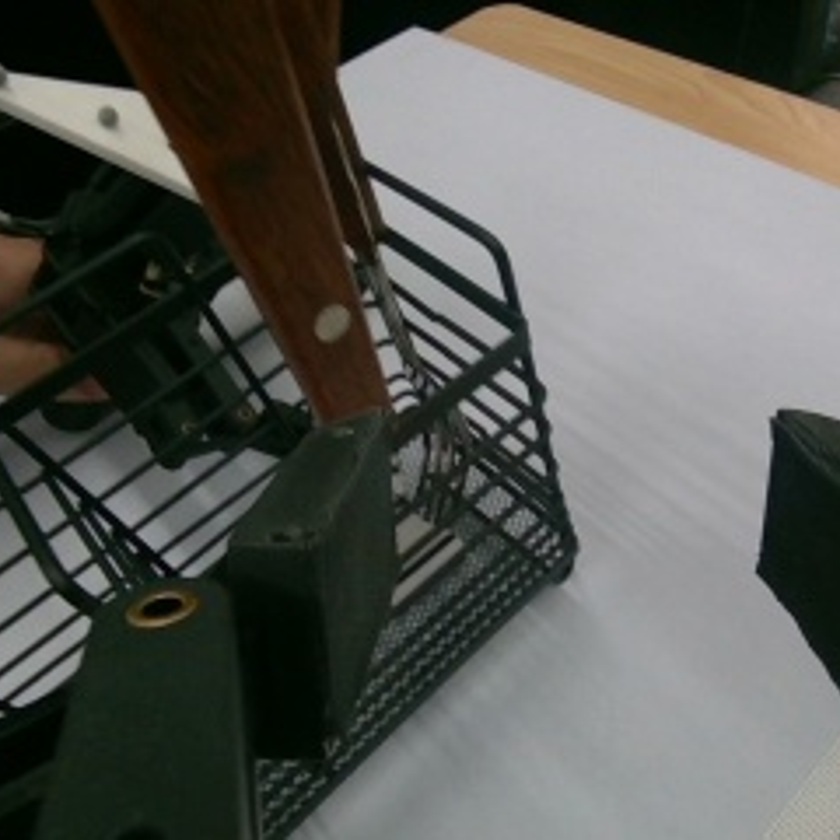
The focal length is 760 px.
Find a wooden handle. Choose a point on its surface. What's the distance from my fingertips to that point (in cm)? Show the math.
Where the fingertips would meet: pixel (580, 463), depth ≈ 11.2 cm
Wooden handle: pixel (204, 50), depth ≈ 7.7 cm
Forward = object depth − fingertip depth = 7.7 − 11.2 = -3.5 cm
Right of the fingertips ≈ -4.1 cm
Down from the fingertips ≈ -4.4 cm
Straight-line distance = √(forward² + right² + down²) = √((-3.5)² + (-4.1)² + (-4.4)²) = 7.0 cm
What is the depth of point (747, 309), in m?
0.331
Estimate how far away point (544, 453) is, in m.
0.207
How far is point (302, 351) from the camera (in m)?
0.115
